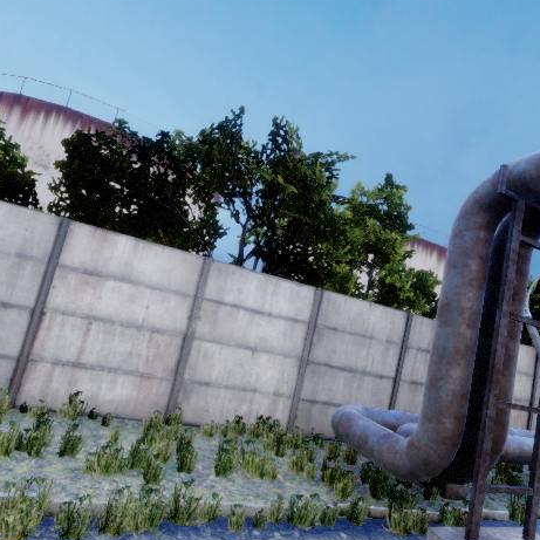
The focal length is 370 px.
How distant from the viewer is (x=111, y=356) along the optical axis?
797 cm

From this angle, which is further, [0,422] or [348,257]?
[348,257]

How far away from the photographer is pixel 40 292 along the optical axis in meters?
7.62

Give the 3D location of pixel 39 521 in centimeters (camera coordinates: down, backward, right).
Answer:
(251, -383, -228)

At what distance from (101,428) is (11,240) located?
396cm

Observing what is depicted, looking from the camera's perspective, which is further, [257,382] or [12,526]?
[257,382]

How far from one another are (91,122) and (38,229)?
68794 millimetres

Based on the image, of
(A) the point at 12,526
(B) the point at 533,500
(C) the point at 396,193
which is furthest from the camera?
(C) the point at 396,193

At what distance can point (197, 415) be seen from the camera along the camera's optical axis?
332 inches

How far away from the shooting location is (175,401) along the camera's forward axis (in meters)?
8.26

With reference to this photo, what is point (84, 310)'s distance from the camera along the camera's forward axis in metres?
7.88

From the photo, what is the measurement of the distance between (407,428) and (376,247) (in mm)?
10233

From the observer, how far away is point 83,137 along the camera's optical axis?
37.9 feet

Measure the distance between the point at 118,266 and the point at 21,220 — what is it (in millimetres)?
1902

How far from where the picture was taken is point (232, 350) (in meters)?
8.79

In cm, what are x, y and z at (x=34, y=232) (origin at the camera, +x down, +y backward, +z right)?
(-71, -772, -456)

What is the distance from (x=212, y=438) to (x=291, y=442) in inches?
68.0

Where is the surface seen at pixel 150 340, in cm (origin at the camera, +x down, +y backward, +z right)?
(153, -824, -254)

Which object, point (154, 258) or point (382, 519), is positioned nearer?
point (382, 519)

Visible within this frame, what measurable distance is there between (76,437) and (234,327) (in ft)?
12.8

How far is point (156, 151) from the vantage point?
1037 centimetres

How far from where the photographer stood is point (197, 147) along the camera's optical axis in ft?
39.9

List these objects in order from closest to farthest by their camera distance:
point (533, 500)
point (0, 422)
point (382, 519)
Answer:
point (533, 500), point (382, 519), point (0, 422)
